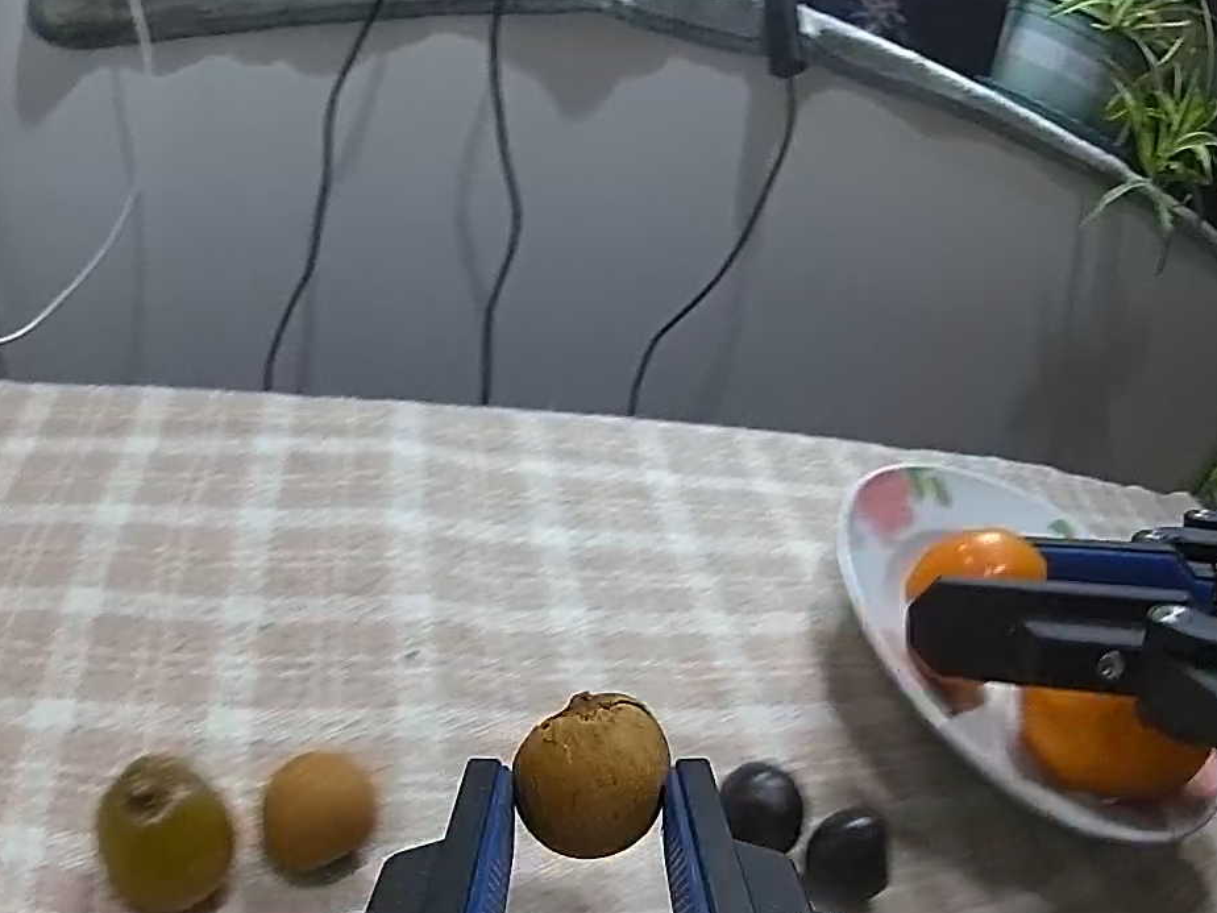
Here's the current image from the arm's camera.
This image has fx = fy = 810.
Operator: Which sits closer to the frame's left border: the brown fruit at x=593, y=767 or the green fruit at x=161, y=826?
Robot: the green fruit
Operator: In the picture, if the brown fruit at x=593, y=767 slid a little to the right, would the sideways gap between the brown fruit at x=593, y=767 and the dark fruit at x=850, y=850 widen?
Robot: no
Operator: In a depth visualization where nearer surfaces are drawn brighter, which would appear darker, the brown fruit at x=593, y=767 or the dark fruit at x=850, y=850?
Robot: the dark fruit
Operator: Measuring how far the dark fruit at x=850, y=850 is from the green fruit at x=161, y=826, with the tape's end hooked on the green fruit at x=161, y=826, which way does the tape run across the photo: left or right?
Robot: right
